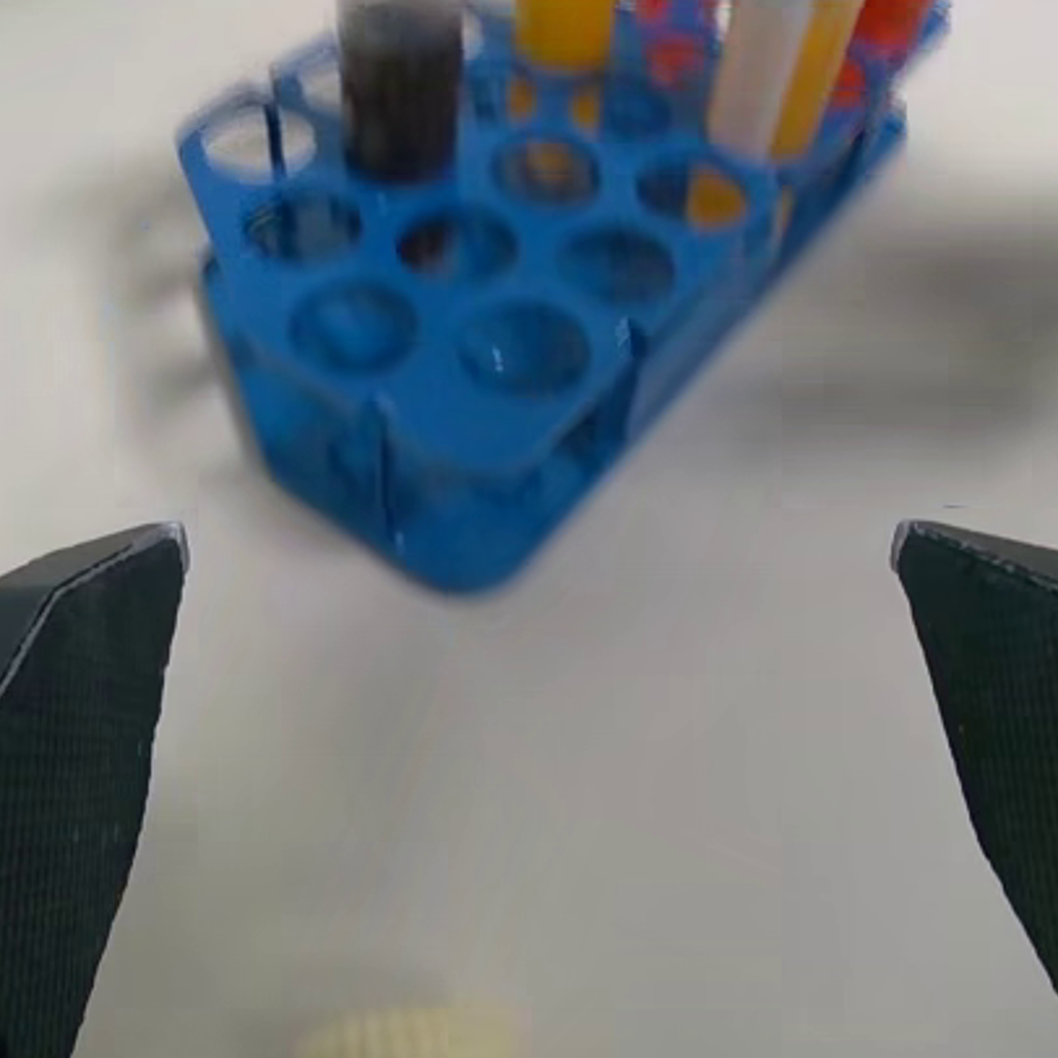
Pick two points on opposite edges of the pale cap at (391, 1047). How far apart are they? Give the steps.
True size ≈ 3.5 cm
Endpoints: (298, 1047), (517, 1047)
Apparent size = 517 − 298 = 219 px
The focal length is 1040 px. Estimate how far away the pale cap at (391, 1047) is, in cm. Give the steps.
Distance = focal length × true size ÷ apparent size = 1040 × 3.5 ÷ 219 = 16.6 cm
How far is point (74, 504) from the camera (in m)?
0.244
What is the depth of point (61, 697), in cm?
7.3
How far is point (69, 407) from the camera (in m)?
0.263
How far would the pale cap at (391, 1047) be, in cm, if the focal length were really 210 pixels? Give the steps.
Distance = focal length × true size ÷ apparent size = 210 × 3.5 ÷ 219 = 3.4 cm
